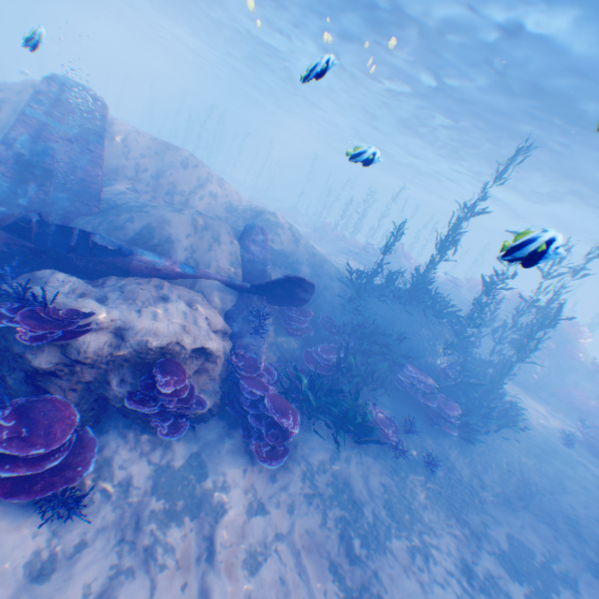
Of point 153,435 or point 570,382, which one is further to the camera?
point 570,382

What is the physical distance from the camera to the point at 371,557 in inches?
243

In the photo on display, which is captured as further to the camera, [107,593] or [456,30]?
[456,30]

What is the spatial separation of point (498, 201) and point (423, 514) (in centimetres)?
3995

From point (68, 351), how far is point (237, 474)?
4111 millimetres

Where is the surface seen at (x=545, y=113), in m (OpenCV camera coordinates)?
(12.65, -9.57, 15.42)

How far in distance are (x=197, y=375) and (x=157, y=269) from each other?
2947 millimetres

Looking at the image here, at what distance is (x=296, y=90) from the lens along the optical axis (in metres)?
33.1

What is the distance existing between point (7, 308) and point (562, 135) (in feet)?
79.7

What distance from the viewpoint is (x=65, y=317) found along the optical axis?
5.10 metres

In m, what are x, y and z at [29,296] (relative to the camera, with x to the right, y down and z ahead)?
(-4.91, -0.06, 5.45)

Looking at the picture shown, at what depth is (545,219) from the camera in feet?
111

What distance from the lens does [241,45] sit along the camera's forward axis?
27.8m

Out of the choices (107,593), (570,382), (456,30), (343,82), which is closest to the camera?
(107,593)

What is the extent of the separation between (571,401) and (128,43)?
83.9 meters

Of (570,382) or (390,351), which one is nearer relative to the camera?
(390,351)

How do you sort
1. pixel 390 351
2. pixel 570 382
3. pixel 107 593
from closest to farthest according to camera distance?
1. pixel 107 593
2. pixel 390 351
3. pixel 570 382

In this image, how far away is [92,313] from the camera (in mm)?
5434

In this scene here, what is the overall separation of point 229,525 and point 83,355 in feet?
13.7

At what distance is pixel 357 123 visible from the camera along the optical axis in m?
33.8

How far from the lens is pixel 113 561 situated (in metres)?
4.52

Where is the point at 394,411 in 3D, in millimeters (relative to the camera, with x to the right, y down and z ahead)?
(3011, 3545, 9492)

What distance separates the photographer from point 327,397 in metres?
8.12
